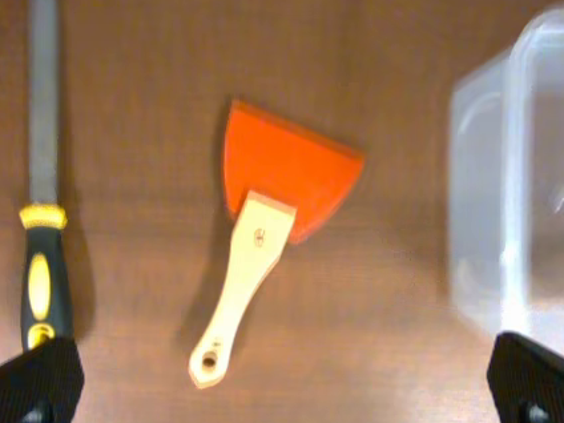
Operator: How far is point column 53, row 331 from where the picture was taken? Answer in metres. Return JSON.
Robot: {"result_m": 0.274}
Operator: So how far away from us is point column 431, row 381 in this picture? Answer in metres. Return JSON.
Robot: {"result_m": 0.312}
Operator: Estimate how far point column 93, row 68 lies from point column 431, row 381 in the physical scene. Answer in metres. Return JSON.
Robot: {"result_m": 0.322}
